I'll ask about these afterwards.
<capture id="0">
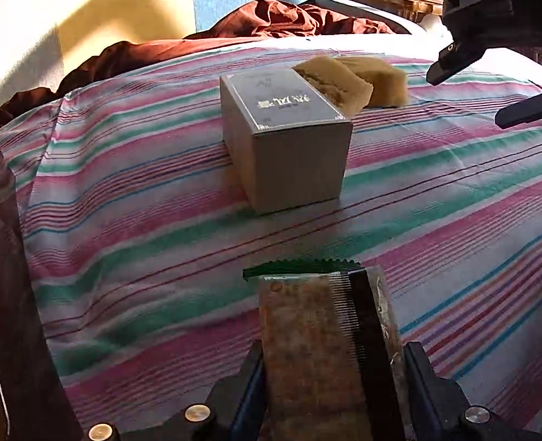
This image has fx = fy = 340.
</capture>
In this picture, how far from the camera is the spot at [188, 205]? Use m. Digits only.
0.194
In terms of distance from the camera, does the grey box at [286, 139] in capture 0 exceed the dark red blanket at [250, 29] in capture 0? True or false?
false
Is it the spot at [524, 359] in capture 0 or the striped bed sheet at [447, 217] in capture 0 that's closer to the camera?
spot at [524, 359] in capture 0
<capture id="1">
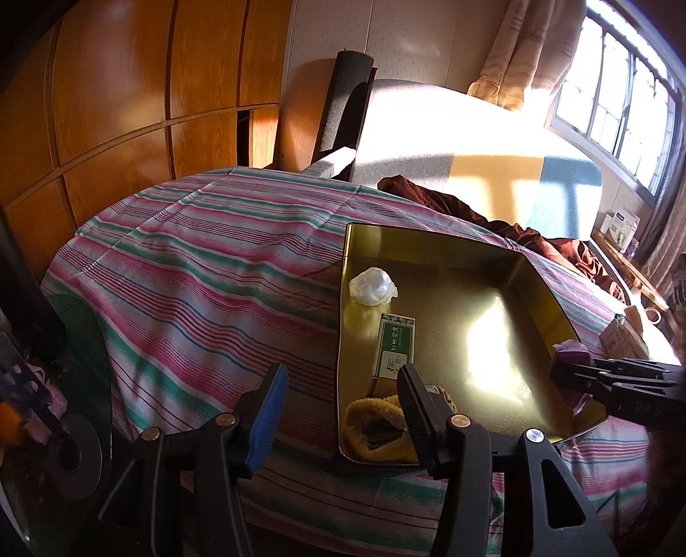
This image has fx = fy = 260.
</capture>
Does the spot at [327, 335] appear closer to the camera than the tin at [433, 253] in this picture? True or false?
true
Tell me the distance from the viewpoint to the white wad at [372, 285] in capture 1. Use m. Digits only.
0.250
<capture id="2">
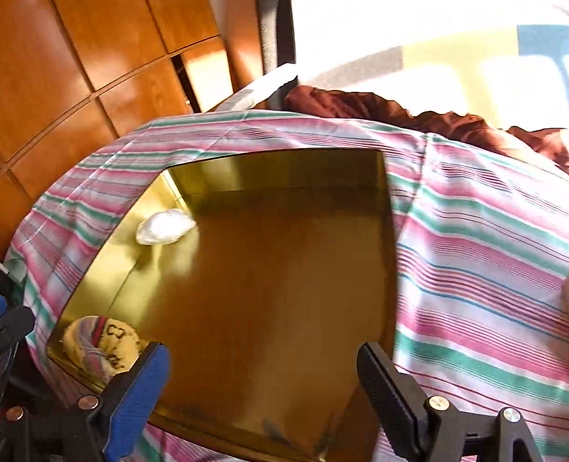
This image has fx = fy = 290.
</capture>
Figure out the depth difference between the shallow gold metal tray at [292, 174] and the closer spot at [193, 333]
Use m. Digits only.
0.101
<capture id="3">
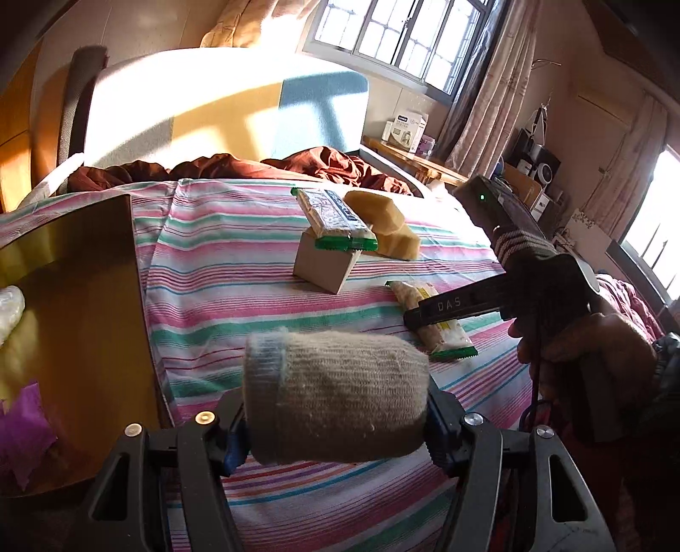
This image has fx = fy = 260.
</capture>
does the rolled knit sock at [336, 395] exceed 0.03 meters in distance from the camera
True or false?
true
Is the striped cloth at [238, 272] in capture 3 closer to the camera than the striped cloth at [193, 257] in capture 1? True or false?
true
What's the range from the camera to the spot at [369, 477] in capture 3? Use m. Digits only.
0.137
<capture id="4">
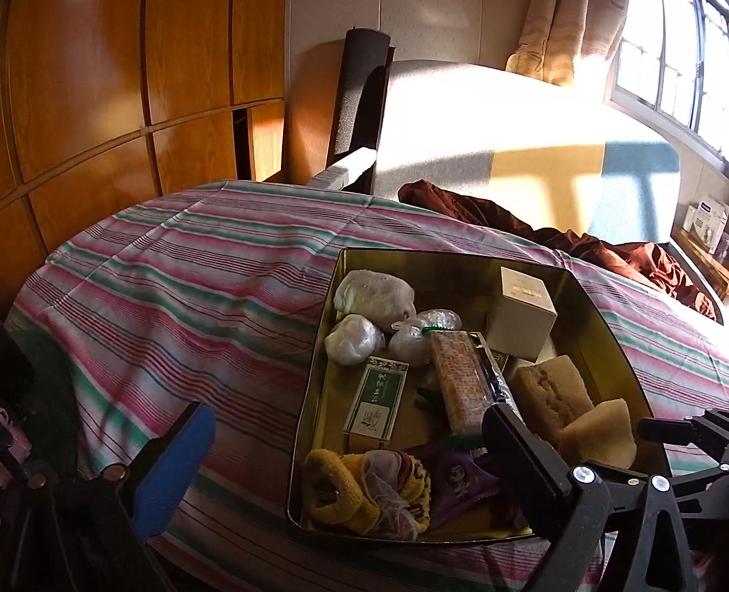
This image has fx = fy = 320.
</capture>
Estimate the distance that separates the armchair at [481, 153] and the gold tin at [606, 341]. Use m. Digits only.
0.816
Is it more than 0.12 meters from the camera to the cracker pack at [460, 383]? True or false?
true
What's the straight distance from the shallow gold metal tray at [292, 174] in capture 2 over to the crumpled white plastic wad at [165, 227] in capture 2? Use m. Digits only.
0.153
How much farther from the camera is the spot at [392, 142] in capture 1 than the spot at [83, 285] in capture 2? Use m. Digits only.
0.647
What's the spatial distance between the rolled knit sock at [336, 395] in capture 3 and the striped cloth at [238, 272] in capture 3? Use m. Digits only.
0.197
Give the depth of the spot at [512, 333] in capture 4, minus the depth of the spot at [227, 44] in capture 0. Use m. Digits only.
-0.191
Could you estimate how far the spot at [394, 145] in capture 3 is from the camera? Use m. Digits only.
1.194
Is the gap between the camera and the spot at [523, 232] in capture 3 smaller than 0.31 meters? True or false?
true
